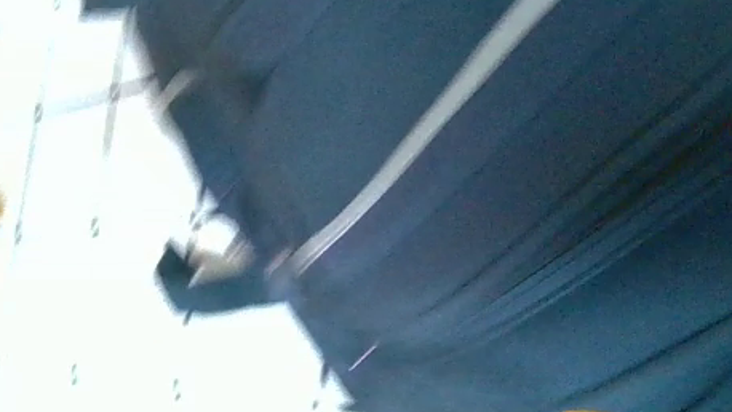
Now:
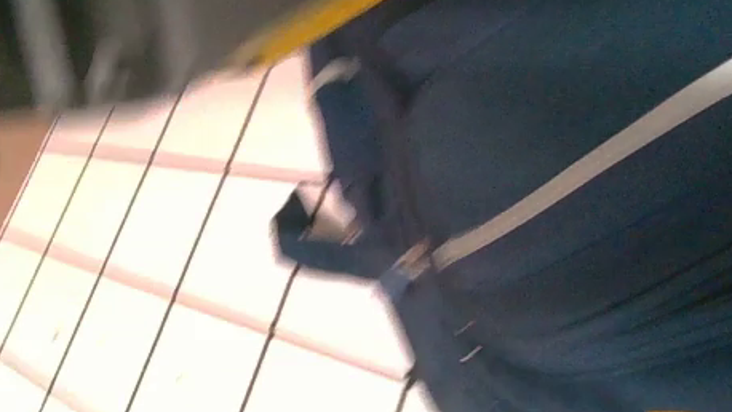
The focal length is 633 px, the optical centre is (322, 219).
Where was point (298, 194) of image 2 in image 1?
[170, 245]
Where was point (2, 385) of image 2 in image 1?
out of view
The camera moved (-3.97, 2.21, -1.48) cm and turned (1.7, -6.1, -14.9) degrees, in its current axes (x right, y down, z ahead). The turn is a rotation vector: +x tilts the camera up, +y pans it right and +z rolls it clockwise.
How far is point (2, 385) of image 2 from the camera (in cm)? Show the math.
Same point in image 1: out of view, so can't triangulate
Estimated depth ≈ 53.6 cm
